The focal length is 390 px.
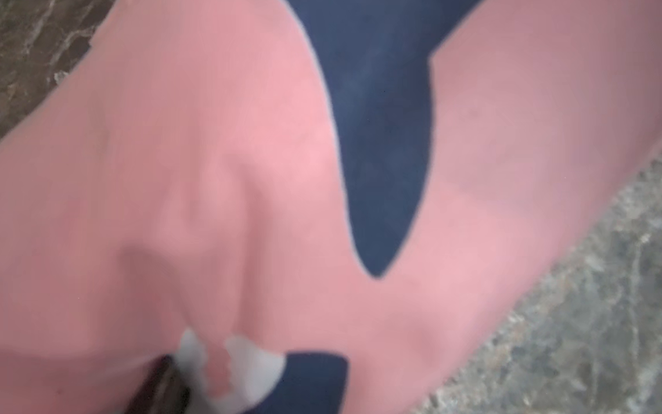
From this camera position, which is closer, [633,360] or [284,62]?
[284,62]

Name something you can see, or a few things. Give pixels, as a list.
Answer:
- roll [228,147]

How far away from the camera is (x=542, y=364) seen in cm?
12.4

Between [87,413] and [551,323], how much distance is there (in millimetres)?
118

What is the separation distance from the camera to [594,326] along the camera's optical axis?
0.123 metres

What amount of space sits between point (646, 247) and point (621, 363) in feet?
0.098

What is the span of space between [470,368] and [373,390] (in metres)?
0.061

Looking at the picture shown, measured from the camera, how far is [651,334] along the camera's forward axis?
12.4cm

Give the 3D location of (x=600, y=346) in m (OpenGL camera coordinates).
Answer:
(0.070, -0.034, -0.124)

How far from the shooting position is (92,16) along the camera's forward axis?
0.340 ft

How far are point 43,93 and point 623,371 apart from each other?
0.182 m

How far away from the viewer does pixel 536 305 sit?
12.1cm

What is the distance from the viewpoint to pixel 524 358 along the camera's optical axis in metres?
0.123

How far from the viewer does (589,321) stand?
0.402 feet

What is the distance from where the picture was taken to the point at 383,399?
7.3 cm

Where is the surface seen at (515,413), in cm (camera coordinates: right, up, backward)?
(4.9, -5.2, -12.6)
